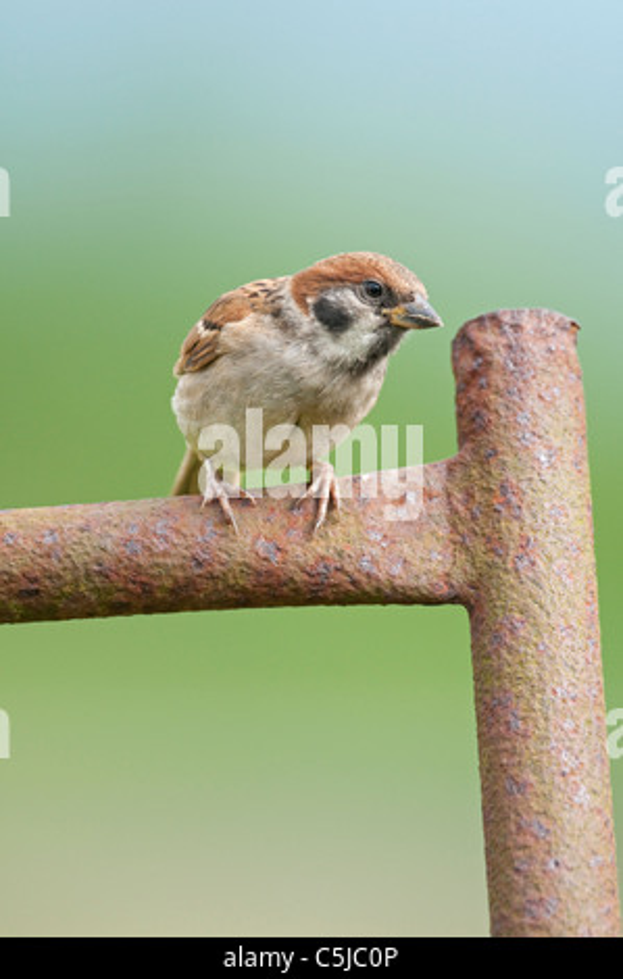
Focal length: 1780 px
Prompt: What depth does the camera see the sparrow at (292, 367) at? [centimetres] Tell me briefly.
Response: The sparrow at (292, 367) has a depth from the camera of 39.5 centimetres.

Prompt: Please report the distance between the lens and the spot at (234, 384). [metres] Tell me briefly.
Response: From the lens, the spot at (234, 384) is about 0.404 metres away.

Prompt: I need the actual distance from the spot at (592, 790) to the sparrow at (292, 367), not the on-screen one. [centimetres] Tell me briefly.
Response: The real-world distance between the spot at (592, 790) and the sparrow at (292, 367) is approximately 14.8 centimetres.

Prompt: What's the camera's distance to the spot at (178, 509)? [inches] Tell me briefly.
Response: The distance between the lens and the spot at (178, 509) is 11.5 inches.

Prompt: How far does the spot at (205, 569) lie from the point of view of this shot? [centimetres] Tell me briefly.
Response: In camera coordinates, the spot at (205, 569) has a depth of 28.6 centimetres.

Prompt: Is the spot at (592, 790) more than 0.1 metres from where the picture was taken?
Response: yes

